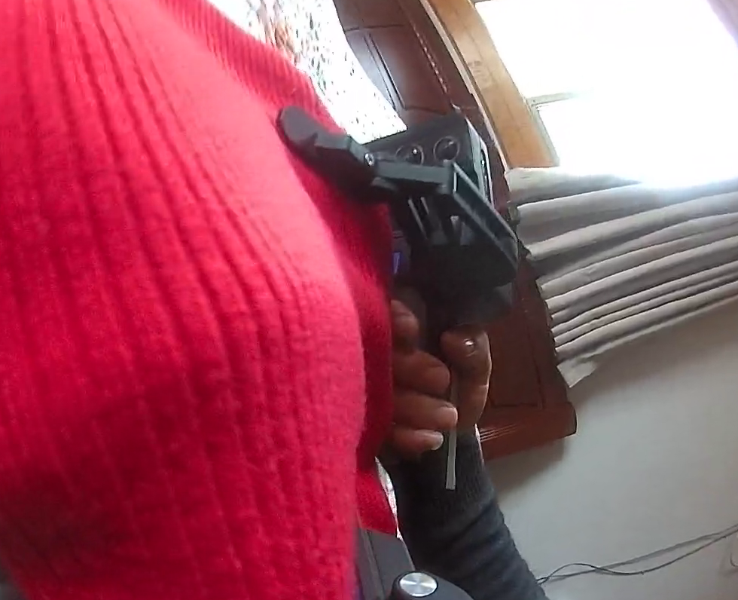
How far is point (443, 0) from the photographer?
4.660 ft

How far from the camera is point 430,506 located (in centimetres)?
25.6

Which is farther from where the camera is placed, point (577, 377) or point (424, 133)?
point (577, 377)

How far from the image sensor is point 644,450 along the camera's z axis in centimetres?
120.8

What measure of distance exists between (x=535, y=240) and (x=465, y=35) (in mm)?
780

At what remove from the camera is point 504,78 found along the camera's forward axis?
1390 millimetres

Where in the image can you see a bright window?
[629,61]

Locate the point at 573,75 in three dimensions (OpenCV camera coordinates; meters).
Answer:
(0.780, -0.851, 1.456)

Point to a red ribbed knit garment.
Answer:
(109, 317)

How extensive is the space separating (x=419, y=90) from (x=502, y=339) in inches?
30.40

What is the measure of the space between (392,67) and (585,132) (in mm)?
699

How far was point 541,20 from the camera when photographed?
1.499 metres

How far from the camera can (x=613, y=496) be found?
121.0 cm

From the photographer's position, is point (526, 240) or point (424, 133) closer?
point (424, 133)

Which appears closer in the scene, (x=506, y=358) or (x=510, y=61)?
(x=506, y=358)

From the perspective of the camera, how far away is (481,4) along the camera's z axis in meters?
1.541

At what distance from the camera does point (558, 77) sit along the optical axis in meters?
1.465

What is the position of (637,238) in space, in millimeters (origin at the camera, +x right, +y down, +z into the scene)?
(779, -205, 1171)

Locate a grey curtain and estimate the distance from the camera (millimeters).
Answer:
(666, 257), 1127 millimeters

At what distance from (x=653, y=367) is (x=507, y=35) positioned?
4.142 ft
